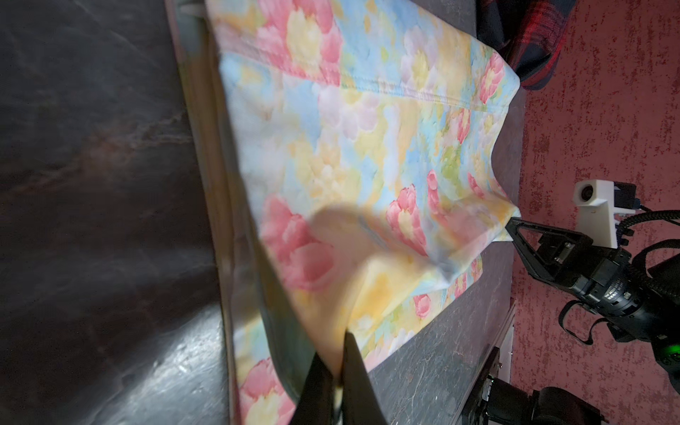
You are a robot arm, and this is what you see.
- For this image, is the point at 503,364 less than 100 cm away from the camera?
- yes
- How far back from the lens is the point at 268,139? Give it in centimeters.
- 9.8 cm
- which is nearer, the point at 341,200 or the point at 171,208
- the point at 171,208
